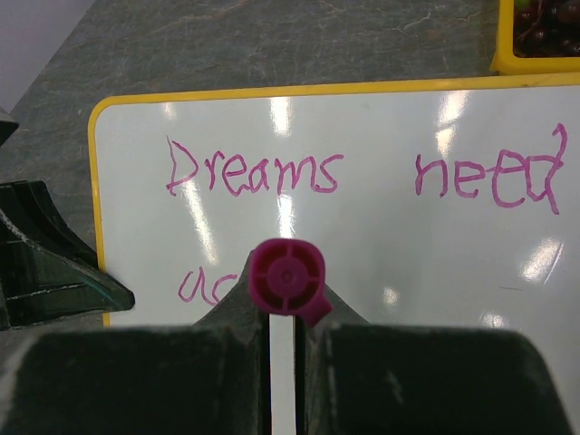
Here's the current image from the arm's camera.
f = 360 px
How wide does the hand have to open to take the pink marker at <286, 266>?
1.4 centimeters.
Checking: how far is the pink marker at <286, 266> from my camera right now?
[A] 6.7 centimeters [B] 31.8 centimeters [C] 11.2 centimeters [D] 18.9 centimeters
A
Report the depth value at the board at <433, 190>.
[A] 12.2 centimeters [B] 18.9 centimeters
B
